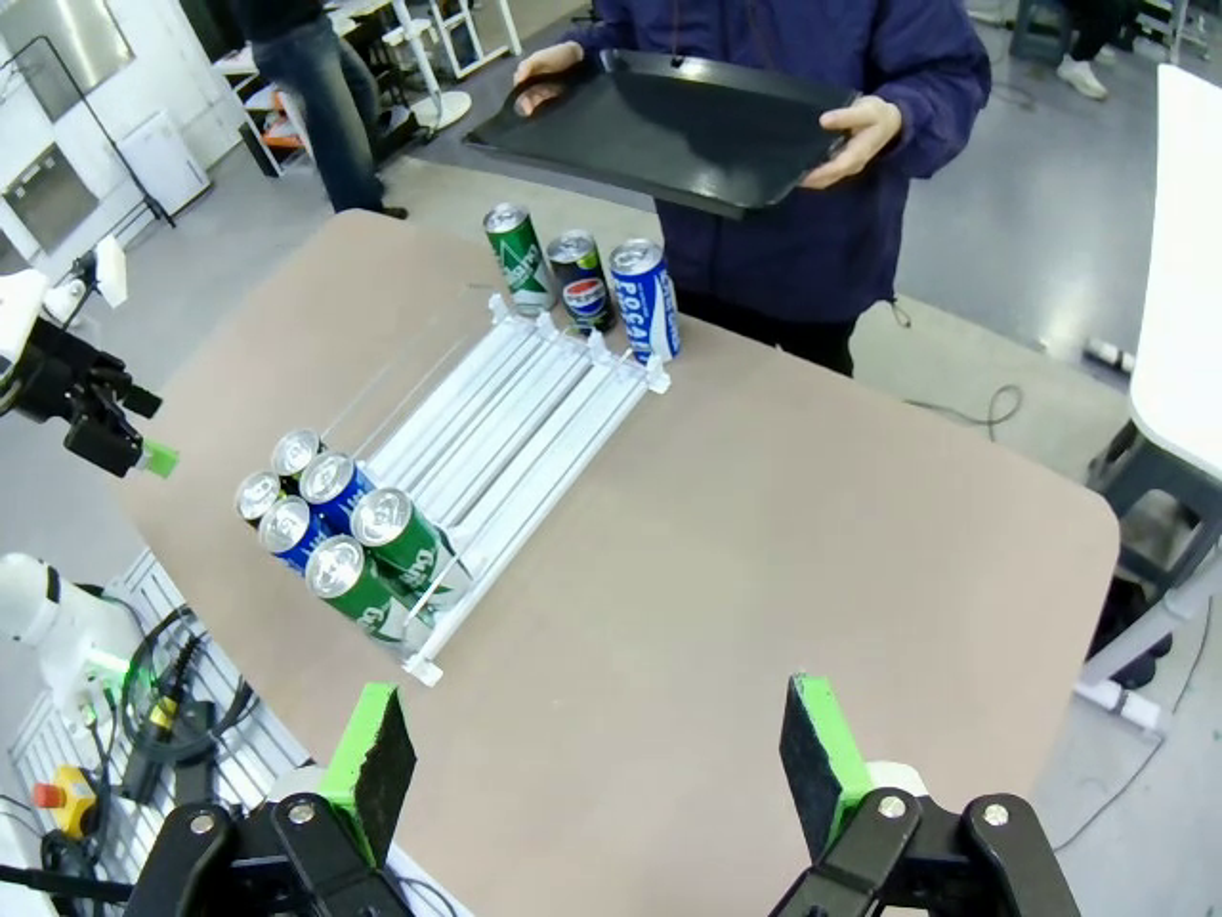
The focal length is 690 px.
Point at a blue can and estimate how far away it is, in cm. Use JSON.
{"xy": [638, 266], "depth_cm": 61.8}
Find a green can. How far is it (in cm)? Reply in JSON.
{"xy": [506, 224], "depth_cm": 70.1}
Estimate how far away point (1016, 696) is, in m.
0.469
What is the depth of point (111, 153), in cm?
289.1
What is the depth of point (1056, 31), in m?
2.599
